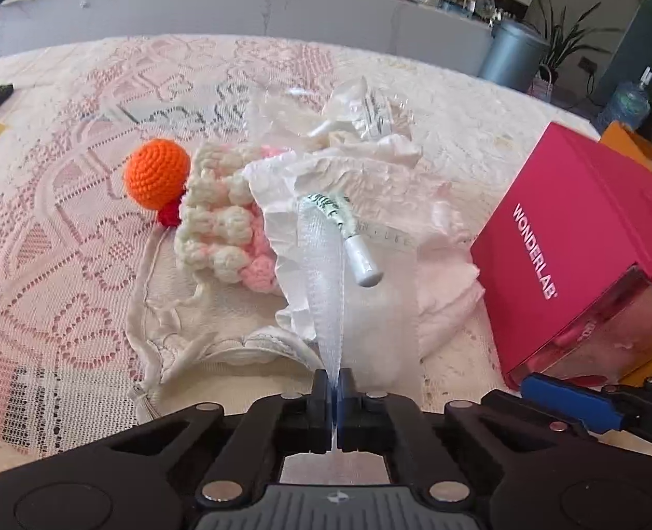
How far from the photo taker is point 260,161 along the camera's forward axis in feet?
0.610

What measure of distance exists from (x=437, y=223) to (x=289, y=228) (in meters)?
0.094

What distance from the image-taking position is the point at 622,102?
5.680 ft

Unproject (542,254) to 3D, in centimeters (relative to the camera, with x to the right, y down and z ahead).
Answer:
(12.0, -0.7, 19.1)

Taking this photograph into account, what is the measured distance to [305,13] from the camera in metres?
1.359

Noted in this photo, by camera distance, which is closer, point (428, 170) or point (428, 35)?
point (428, 170)

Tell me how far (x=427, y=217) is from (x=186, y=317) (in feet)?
0.468

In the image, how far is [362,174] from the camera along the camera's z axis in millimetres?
199

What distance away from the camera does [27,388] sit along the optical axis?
14.9cm

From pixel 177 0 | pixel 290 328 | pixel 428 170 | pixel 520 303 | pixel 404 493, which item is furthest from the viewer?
pixel 177 0

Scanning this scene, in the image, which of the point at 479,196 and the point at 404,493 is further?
the point at 479,196

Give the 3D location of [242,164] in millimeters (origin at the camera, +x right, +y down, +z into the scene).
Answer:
(-43, -52, 193)

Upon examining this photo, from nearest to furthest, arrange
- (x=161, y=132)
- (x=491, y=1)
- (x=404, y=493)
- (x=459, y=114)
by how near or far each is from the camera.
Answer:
(x=404, y=493)
(x=161, y=132)
(x=459, y=114)
(x=491, y=1)

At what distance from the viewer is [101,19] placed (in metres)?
1.191

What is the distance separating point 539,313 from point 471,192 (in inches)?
6.41

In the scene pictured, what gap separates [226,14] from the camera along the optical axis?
1.315m

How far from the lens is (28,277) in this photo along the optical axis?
0.187 meters

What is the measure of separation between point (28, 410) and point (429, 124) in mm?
420

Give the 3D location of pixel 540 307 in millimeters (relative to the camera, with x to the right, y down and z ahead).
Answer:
(117, 22, 188)

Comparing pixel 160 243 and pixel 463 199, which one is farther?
pixel 463 199

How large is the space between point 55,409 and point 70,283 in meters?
0.077

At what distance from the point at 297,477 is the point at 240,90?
34.0 centimetres

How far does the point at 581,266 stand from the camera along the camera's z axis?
0.523ft
